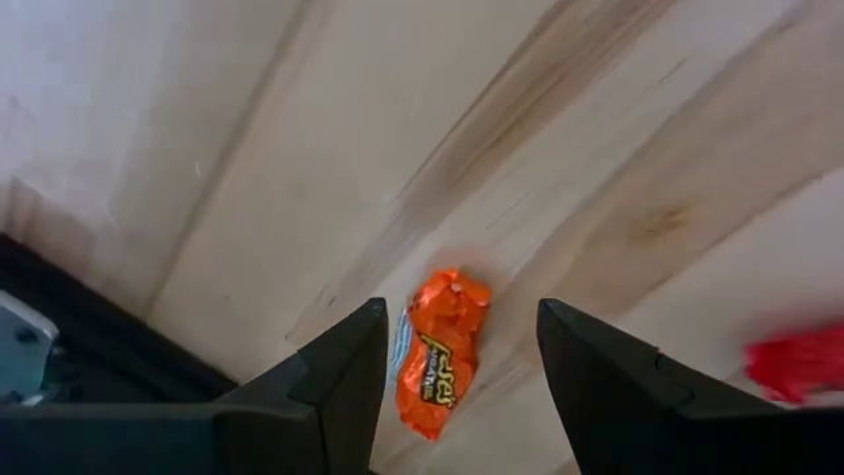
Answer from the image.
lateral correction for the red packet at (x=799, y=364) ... right by 0.11 metres
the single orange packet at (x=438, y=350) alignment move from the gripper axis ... left by 0.01 metres; down by 0.03 metres
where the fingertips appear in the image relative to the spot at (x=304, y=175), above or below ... below
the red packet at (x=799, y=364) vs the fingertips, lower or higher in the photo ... lower
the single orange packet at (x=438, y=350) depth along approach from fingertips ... 0.03 metres
